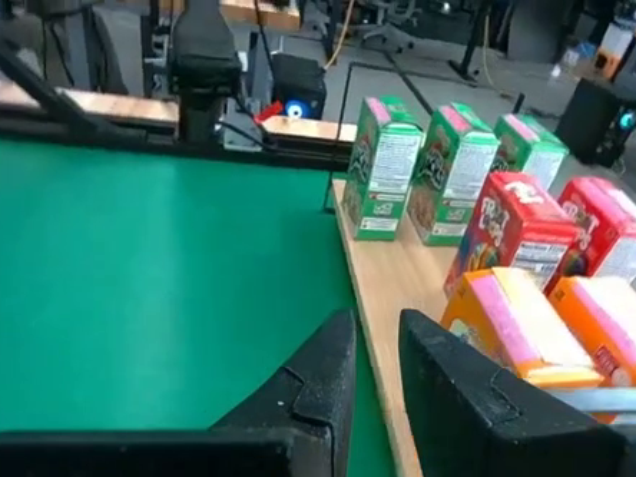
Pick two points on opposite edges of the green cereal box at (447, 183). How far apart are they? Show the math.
Actual size ≈ 13.2 cm
Edges: (427, 242), (472, 111)
Size in pixels = √((472 - 427)² + (242 - 111)²) = 139 px
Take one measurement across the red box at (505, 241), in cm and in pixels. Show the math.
Actual size ≈ 7.8 cm
Edges: (468, 227), (560, 263)
Size in pixels = √((560 - 468)² + (263 - 227)²) = 99 px
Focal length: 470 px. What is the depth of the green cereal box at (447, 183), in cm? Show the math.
Distance = focal length · actual size / size in pixels = 470 · 13.2 / 139 = 44.6 cm
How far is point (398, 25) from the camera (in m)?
4.541
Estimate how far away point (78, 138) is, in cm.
58.7
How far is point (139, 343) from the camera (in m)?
0.372
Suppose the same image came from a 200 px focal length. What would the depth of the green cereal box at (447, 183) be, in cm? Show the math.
Distance = focal length · actual size / size in pixels = 200 · 13.2 / 139 = 19.0 cm
